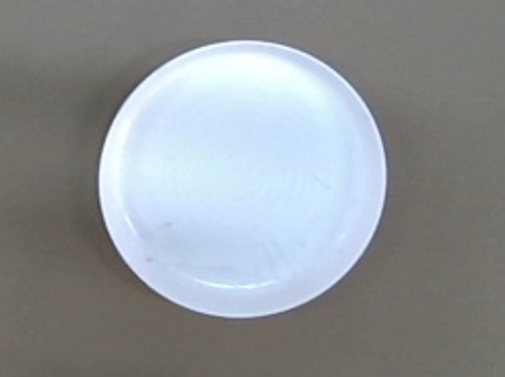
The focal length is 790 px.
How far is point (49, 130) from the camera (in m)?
0.519
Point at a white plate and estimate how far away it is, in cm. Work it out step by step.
Pixel: (244, 157)
Edge pixels: (100, 179), (384, 179)
Span in the image = 384 − 100 = 284 px
True span ≈ 18.3 cm
Depth = focal length × true span ÷ span in the image = 790 × 18.3 ÷ 284 = 50.9 cm
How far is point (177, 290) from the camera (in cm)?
52.5
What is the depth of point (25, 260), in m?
0.536
